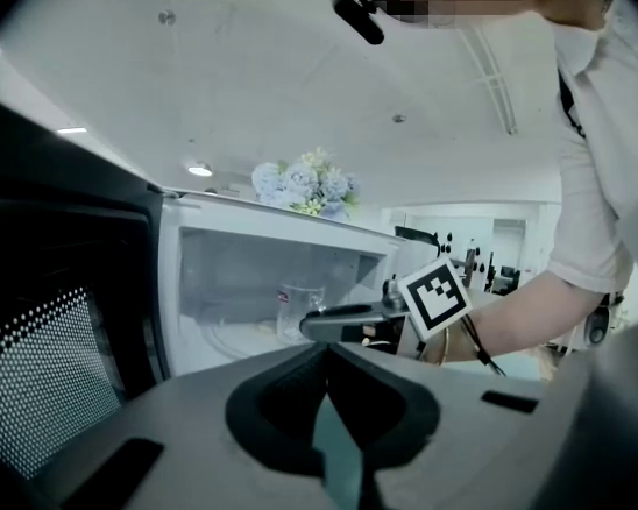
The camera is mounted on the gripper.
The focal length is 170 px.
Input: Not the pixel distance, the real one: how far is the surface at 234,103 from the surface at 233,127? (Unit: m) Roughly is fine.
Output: 0.9
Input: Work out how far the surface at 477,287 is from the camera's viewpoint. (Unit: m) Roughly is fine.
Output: 3.6
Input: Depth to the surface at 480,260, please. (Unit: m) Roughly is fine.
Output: 3.6
